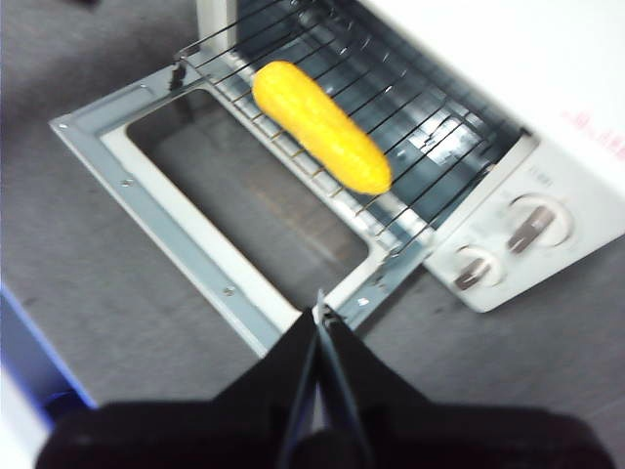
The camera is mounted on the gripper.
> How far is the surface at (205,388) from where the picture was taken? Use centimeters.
33.4 centimeters
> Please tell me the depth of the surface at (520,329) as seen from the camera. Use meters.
0.401 meters
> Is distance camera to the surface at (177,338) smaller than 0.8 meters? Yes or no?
Yes
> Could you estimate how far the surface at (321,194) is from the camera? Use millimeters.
391 millimeters
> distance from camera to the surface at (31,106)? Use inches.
16.2 inches
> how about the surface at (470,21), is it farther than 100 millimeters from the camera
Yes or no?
Yes
